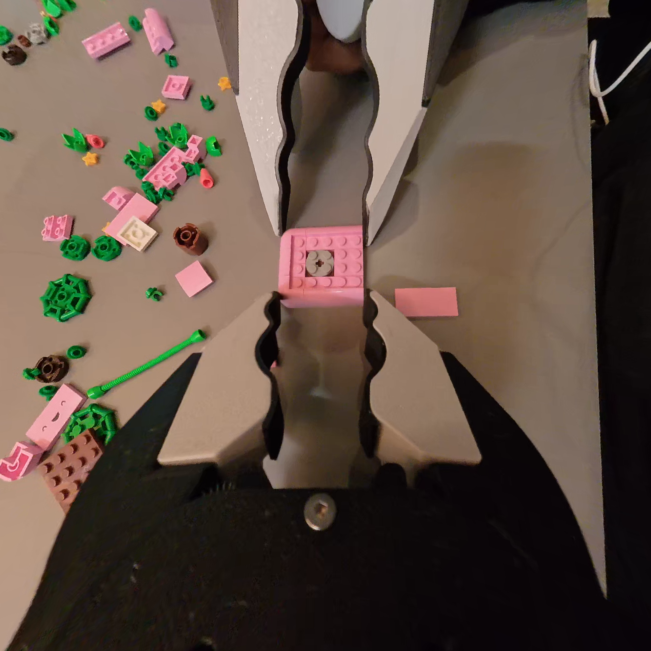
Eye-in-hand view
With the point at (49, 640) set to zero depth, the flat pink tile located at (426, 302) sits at 10.8cm.
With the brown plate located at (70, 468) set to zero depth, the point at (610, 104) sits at 2.9cm.
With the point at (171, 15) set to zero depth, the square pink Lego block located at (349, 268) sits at -6.4cm.
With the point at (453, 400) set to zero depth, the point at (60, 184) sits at 11.2cm.
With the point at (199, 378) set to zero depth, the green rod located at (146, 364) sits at 6.8cm.
